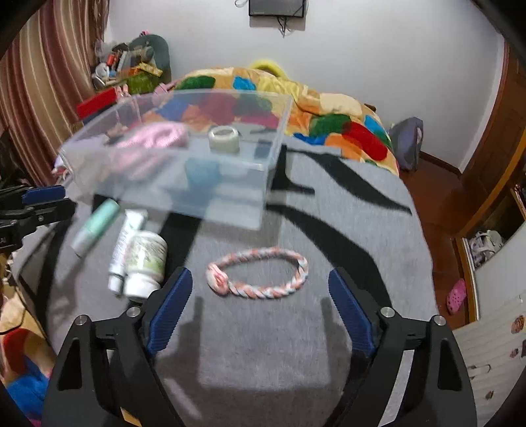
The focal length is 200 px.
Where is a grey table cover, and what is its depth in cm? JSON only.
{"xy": [345, 236], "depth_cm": 17.0}
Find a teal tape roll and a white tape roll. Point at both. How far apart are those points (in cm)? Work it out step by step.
Teal tape roll: at (201, 172), depth ≈ 13.7 cm
White tape roll: at (224, 137), depth ≈ 22.5 cm
Gap across the image ≈ 6.4 cm
Depth gap = 22.5 − 13.7 = 8.8 cm
Total distance = √(gap across the image² + depth gap²) = √(6.4² + 8.8²) = 10.9 cm
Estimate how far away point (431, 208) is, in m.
1.078
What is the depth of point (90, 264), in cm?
14.1
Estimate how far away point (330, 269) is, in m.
0.150
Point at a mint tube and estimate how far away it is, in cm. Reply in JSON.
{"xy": [95, 227], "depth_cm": 15.7}
